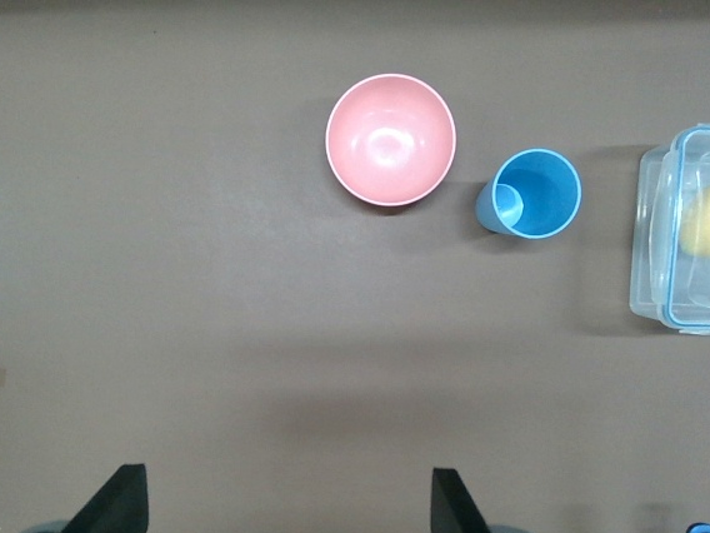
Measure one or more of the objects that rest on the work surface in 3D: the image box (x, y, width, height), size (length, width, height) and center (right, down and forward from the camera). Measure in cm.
blue cup: [476, 149, 105, 90]; [9.0, 8.0, 10.5]; [16.7, -7.0, 52.2] cm
pink bowl: [326, 74, 130, 132]; [13.1, 13.1, 4.8]; [3.7, -13.3, 54.6] cm

